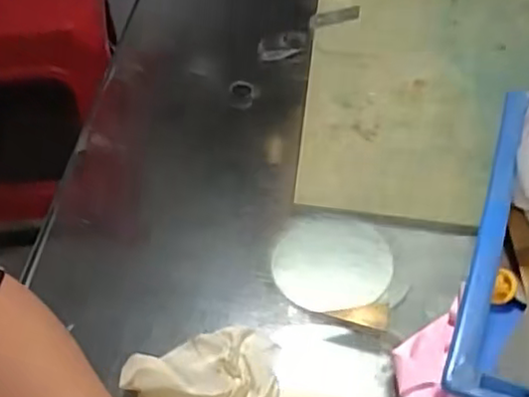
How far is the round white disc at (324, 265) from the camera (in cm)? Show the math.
Opposite edges: (270, 265), (394, 265)
Real span: about 7.9 cm
Span in the image = 394 - 270 = 124 px
Focal length: about 680 px
Distance = focal length * real span / span in the image = 680 * 7.9 / 124 = 43.3 cm
